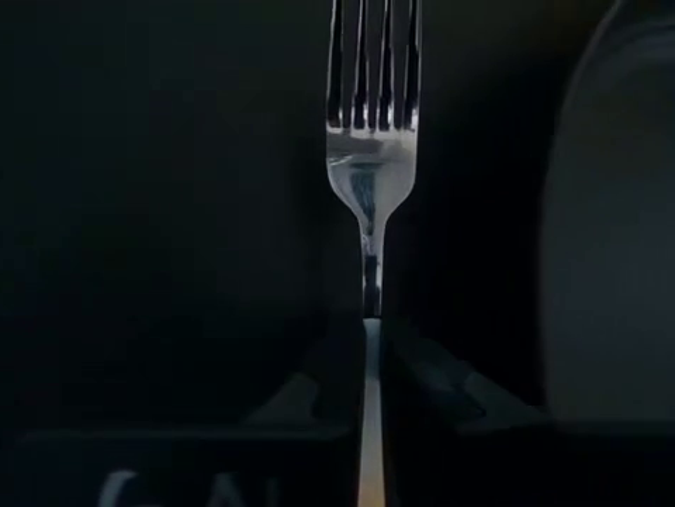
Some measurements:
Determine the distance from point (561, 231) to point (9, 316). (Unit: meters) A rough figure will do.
0.15m.
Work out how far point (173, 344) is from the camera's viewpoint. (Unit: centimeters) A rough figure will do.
10cm.
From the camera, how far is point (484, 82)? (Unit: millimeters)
144mm.
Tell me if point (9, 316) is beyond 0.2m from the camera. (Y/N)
N.
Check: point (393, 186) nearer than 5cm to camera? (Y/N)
N.
